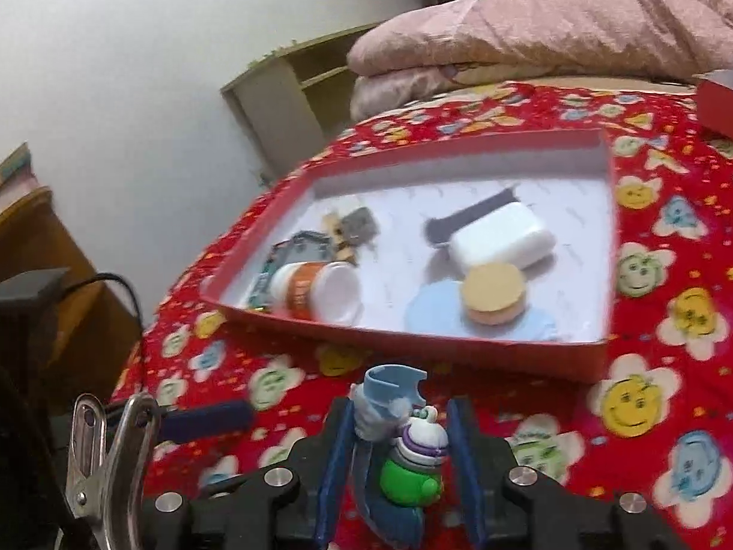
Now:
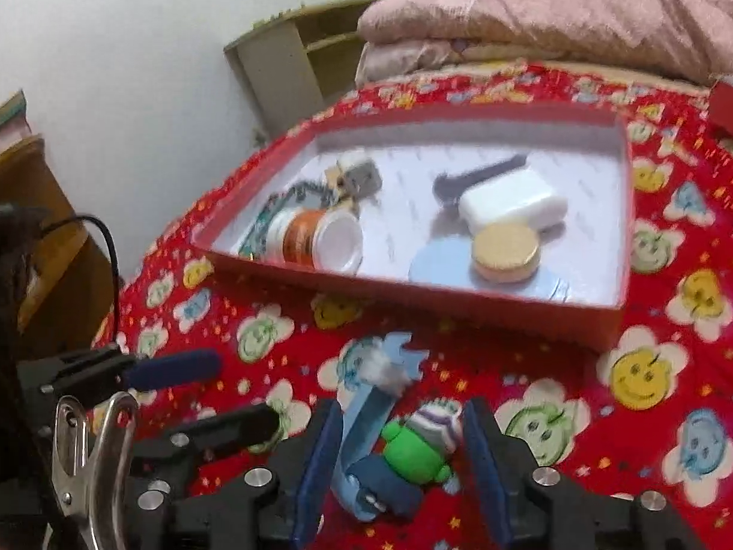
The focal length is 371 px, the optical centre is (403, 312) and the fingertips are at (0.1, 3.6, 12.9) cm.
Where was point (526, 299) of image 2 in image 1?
[514, 341]
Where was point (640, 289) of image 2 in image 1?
[629, 315]
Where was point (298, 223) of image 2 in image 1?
[299, 276]
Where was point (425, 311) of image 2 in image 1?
[421, 357]
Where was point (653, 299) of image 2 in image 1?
[643, 324]
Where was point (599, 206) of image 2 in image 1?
[588, 231]
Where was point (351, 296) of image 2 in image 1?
[352, 345]
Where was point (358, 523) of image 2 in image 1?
out of view
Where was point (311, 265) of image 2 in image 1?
[314, 317]
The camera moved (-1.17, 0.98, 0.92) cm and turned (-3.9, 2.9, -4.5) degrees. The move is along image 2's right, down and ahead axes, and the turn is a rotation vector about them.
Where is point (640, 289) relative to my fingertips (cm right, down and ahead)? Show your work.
Same point in image 1: (629, 315)
Lens distortion: too large to triangulate
Depth ≈ 15.1 cm
Right of the camera ≈ 11.3 cm
Down from the camera ≈ -1.1 cm
From the fingertips = (right, down, depth) − fingertips = (11.3, -1.1, 15.1) − (0.1, 3.6, 12.9) = (11.2, -4.7, 2.2) cm
Would the fingertips close on that exact spot? no
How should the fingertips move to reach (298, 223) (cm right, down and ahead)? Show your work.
Same point in image 1: (299, 276)
Lens distortion: too large to triangulate
Depth ≈ 18.9 cm
Right of the camera ≈ -5.7 cm
Down from the camera ≈ -4.8 cm
From the fingertips = (right, down, depth) − fingertips = (-5.7, -4.8, 18.9) − (0.1, 3.6, 12.9) = (-5.8, -8.4, 6.0) cm
Would the fingertips close on that exact spot? no
